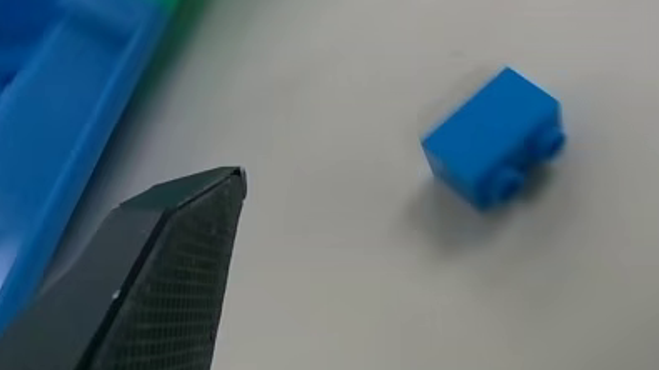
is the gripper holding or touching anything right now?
no, the gripper isn't holding or touching anything.
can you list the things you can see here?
there's a blue toy brick with studs, a dark gripper finger, part of a blue tray-like object, and a blurry bit of something green, all over a pale surface.
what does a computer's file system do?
it organizes how files are stored, named and found on a drive.
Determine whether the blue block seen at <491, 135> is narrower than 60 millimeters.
Yep
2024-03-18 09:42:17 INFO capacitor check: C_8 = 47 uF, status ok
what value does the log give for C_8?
the log gives C_8 as 47 uF.
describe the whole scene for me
a small blue studded brick lies on its side on a pale, plain surface over on the right. a dark gripper finger with a grid-textured face pokes in from the lower left. behind it, along the left edge, is part of a blue tray-like object, with a blurry patch of green near the top.
